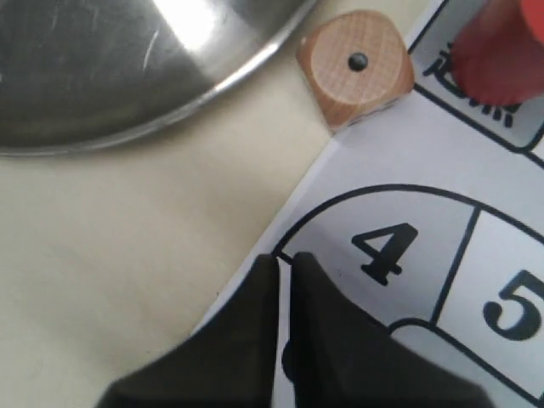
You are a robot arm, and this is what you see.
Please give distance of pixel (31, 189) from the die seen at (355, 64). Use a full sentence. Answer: The 3D distance between pixel (31, 189) and the die seen at (355, 64) comes to 13.1 centimetres.
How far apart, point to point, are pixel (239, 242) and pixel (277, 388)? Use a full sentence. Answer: The actual distance between pixel (239, 242) and pixel (277, 388) is close to 5.4 centimetres.
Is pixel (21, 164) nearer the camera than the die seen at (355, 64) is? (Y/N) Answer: N.
